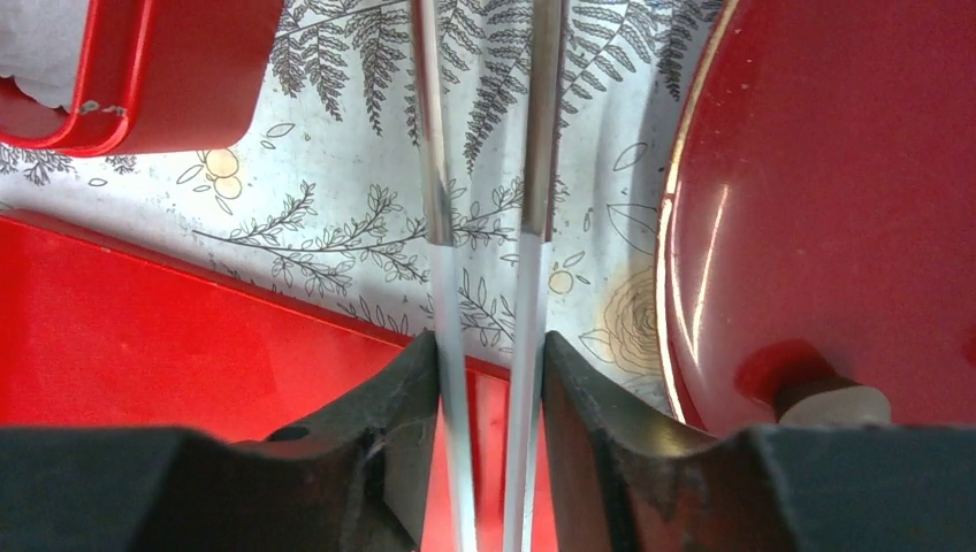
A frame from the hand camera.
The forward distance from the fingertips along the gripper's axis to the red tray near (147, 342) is 1.2 centimeters.
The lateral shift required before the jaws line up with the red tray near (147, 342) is 12.0 centimeters to the left.
